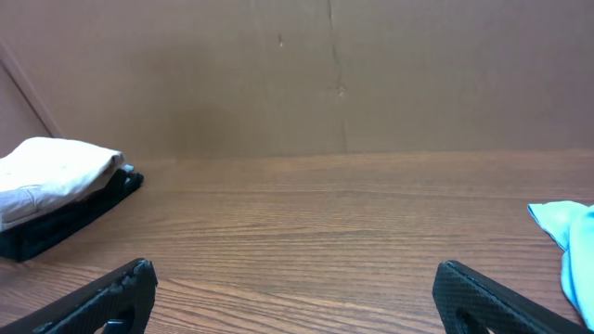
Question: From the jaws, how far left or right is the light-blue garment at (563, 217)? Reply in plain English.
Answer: 31.8 cm to the right, approximately.

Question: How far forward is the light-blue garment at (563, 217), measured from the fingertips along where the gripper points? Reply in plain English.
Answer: 22.7 cm in the pointing direction.

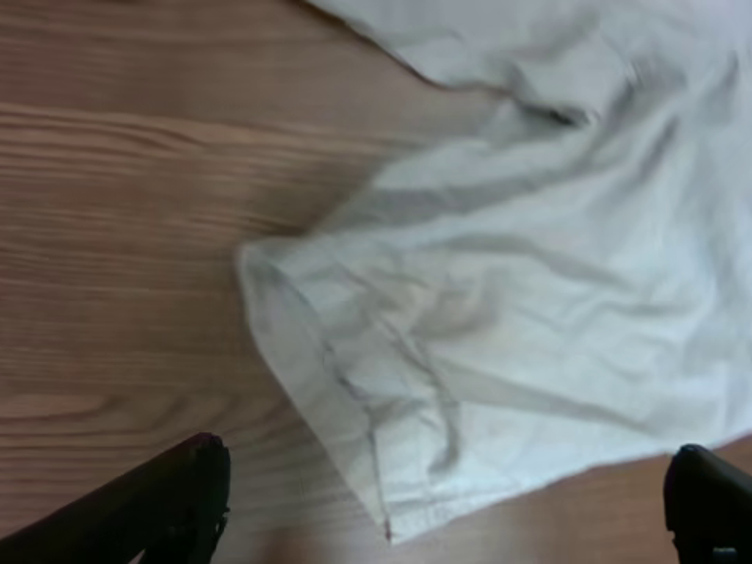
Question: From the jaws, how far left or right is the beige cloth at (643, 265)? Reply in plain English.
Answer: 12.8 cm to the right, approximately.

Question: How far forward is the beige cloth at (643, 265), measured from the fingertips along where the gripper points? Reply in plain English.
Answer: 24.0 cm in the pointing direction.

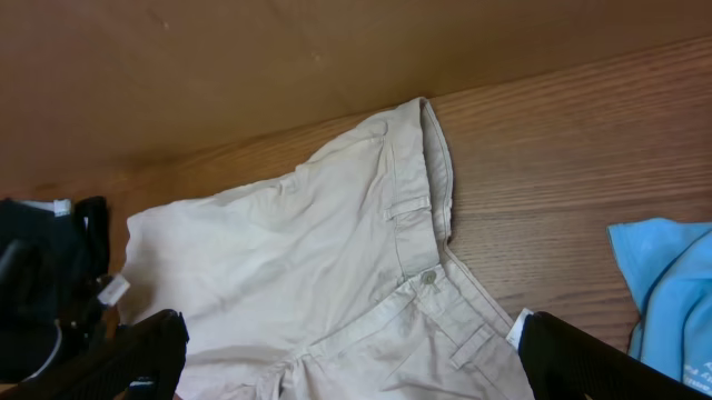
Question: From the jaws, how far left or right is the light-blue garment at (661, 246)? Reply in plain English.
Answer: 29.1 cm to the right, approximately.

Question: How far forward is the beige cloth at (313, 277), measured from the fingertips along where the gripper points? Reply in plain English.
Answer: 30.8 cm in the pointing direction.

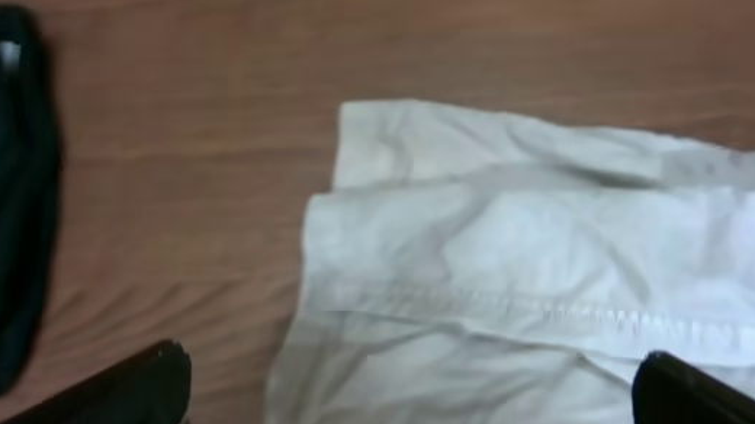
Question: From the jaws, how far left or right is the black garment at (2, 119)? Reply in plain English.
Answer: 26.0 cm to the left, approximately.

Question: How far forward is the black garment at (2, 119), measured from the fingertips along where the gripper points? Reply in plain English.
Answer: 21.4 cm in the pointing direction.

